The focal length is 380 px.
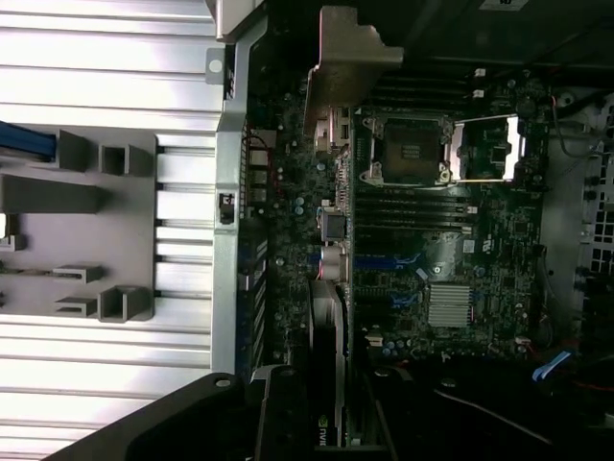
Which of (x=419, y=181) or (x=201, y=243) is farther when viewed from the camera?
(x=201, y=243)

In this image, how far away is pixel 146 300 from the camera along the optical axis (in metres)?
0.415

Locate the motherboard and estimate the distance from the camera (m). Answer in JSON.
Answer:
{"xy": [451, 255], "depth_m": 0.396}

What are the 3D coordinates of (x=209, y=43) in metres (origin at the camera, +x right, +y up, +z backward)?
(-0.103, 0.204, -0.400)

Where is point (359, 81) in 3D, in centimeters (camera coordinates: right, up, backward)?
(1.7, 4.8, -11.8)

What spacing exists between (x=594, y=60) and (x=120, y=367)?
23.27 inches

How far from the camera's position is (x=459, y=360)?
1.312ft

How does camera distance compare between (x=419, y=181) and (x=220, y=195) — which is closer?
(x=220, y=195)

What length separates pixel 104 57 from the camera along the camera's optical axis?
0.404 m

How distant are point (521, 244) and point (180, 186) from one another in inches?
14.54

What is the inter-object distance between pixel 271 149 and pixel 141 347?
26.7cm

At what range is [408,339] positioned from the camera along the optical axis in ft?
1.320

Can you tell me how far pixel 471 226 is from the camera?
392 millimetres

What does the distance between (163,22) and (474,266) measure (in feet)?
1.378

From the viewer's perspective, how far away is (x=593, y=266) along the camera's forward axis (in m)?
0.399

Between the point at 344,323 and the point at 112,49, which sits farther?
the point at 112,49

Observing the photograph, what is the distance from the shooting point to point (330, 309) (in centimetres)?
13.7

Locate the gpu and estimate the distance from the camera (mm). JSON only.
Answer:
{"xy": [331, 308], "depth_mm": 137}

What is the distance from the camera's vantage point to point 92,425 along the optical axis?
0.433m
